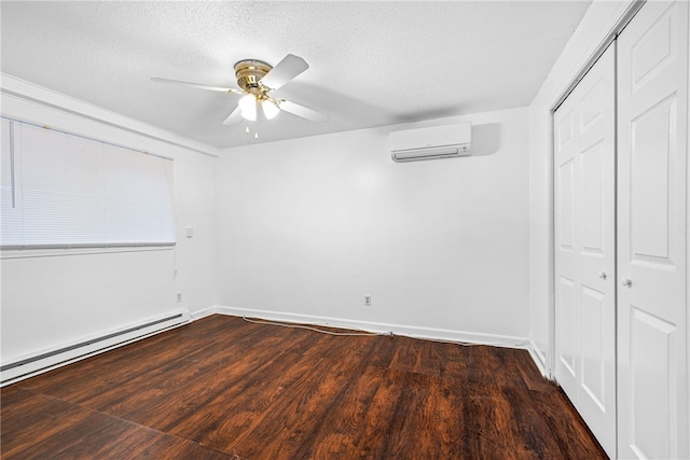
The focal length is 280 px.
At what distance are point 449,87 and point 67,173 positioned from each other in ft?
11.3

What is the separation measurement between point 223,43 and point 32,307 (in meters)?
2.61

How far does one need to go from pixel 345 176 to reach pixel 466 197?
137 centimetres

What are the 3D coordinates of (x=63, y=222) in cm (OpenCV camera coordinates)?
(-251, -7, 248)

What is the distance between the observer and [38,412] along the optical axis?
1.79m

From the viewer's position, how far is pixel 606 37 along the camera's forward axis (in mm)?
1307

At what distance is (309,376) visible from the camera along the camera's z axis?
7.29ft

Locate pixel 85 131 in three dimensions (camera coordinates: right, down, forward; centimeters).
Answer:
(-246, -93, 264)

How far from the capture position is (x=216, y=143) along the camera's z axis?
3.79m

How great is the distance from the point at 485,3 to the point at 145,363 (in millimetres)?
3577

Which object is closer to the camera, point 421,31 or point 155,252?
point 421,31

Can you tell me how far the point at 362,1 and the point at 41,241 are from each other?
3.07 metres

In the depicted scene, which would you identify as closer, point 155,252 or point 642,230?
point 642,230

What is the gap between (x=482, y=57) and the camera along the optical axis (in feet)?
6.19

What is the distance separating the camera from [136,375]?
7.40 ft

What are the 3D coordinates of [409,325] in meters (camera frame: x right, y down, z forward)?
(0.71, 1.07, 3.10)

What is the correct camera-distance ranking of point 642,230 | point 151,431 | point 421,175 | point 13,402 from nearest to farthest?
point 642,230 < point 151,431 < point 13,402 < point 421,175

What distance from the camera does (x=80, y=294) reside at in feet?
8.49

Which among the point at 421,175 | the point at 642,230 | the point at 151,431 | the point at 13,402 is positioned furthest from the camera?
the point at 421,175

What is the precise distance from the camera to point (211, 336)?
3113 mm

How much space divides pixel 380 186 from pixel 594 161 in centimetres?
194

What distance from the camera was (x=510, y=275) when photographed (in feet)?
9.04

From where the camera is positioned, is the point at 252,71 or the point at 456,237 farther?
the point at 456,237
